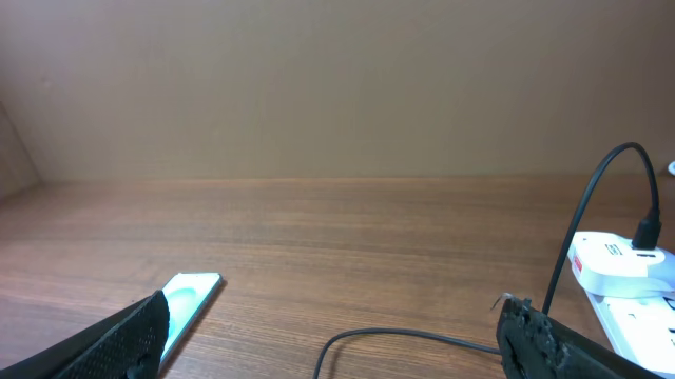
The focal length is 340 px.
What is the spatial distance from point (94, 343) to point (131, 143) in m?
0.816

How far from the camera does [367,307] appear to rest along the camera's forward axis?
348 mm

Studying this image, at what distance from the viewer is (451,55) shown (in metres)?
0.520

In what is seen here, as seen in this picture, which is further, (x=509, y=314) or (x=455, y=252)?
(x=455, y=252)

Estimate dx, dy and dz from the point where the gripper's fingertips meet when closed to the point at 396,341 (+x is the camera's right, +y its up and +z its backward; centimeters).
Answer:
(5.6, -10.3, -21.2)

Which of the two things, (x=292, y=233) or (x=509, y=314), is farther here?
(x=292, y=233)

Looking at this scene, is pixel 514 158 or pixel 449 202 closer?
pixel 449 202

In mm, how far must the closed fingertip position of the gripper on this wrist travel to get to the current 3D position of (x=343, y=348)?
238

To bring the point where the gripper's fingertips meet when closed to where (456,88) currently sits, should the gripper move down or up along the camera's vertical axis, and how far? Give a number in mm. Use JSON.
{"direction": "up", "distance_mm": 193}

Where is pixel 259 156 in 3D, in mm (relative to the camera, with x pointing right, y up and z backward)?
(-149, 65, -690)

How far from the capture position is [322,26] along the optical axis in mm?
548

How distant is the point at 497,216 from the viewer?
470 mm

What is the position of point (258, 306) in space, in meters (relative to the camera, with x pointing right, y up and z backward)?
(-0.081, -0.128, -0.369)

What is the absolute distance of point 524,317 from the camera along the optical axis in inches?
3.24

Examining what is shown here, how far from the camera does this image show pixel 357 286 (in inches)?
14.86

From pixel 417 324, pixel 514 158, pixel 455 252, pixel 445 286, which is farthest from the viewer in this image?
pixel 514 158

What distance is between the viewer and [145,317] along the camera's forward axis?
83mm

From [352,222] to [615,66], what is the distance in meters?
0.429

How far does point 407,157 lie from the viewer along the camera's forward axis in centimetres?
61.2

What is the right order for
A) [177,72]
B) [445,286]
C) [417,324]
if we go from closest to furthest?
[417,324] → [445,286] → [177,72]

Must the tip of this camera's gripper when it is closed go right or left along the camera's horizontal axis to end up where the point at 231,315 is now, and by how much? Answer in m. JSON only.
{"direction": "left", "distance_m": 0.109}

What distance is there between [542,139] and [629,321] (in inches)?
13.61

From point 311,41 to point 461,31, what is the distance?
234 millimetres

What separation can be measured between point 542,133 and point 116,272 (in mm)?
664

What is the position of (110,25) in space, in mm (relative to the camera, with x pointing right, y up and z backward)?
(-426, 310, -643)

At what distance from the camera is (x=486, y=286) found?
35.3cm

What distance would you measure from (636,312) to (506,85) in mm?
359
